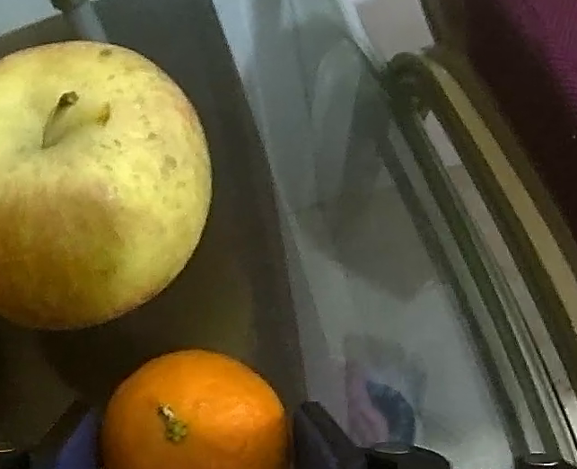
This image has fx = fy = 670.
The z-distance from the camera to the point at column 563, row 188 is 22 centimetres.
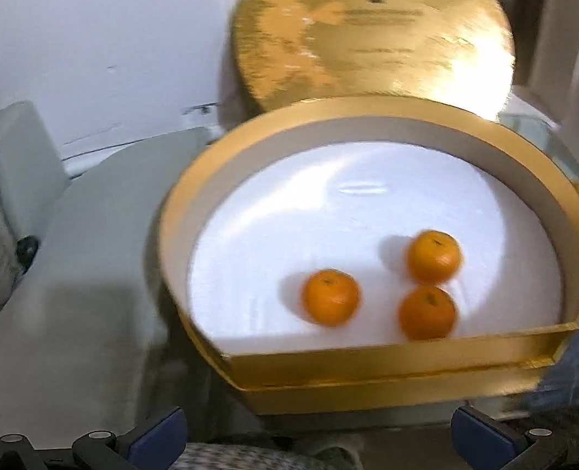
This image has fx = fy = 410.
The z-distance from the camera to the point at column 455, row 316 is 27 centimetres.
